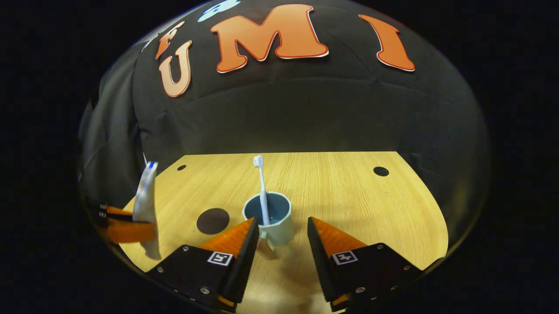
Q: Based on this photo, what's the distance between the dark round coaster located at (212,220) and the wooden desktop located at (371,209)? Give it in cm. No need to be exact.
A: 37 centimeters
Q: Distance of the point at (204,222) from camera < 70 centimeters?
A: Yes
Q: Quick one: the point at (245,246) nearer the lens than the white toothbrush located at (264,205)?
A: Yes
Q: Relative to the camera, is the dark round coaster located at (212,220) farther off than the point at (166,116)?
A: No
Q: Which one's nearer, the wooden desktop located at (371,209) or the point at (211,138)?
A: The wooden desktop located at (371,209)
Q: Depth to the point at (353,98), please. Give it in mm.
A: 342 millimeters
